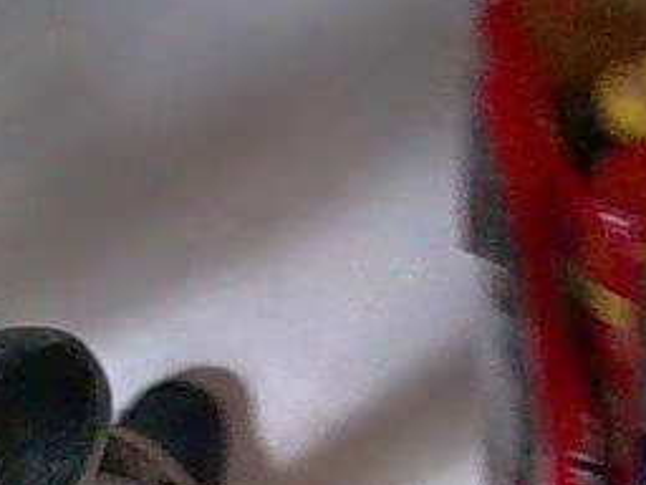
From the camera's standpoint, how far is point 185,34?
62.0 cm

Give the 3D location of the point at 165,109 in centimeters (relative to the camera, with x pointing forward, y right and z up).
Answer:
(61.7, -9.4, 7.8)

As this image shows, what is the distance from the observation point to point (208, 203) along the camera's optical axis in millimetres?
616

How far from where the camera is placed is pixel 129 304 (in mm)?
610

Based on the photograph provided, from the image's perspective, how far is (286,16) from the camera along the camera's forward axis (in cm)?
62.1

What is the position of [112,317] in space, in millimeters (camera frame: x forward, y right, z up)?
(609, -125, -45)

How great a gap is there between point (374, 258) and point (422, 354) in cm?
6.5

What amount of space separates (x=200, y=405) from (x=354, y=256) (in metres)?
0.128

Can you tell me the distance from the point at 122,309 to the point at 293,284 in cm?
10.3

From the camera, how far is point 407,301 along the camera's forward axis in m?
0.616

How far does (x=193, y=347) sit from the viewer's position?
2.008ft

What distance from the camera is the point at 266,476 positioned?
61.4cm

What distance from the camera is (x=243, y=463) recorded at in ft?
2.017

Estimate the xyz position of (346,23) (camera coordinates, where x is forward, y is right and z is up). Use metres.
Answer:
(0.618, 0.015, 0.129)

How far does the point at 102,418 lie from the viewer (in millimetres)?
104

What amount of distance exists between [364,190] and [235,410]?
15.4 cm
